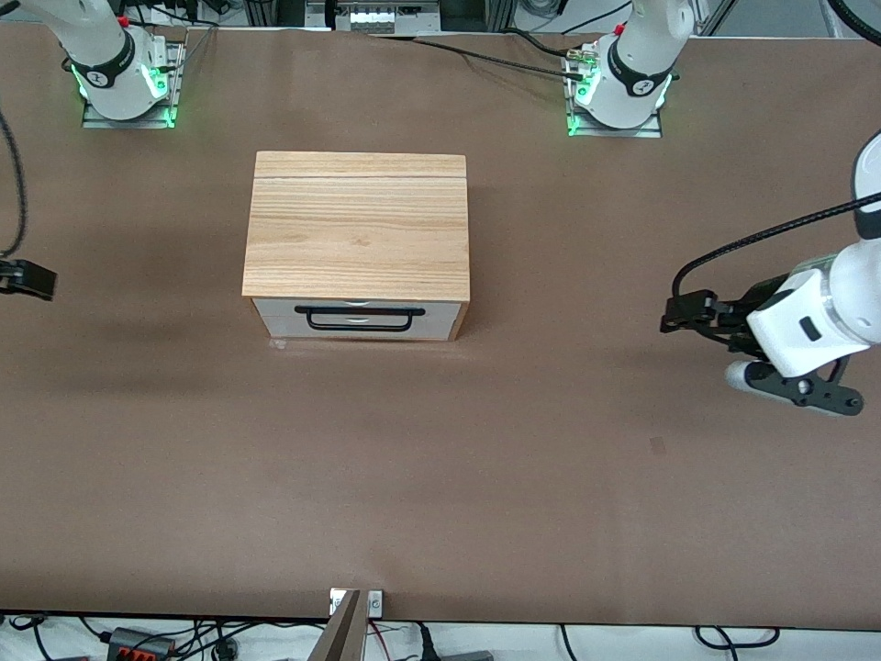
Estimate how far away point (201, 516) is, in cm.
100.8
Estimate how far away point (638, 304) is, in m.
1.130
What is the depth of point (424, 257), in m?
0.928
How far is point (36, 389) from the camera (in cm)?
108.1
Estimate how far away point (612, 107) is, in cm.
122.2
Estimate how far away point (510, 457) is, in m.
1.040
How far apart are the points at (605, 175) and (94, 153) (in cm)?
105.3
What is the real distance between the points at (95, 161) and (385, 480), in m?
0.875
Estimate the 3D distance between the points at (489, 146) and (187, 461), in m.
0.856
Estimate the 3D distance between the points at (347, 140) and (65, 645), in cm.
103.6
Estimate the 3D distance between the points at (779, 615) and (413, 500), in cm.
60.8
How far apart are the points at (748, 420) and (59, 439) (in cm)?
121.7
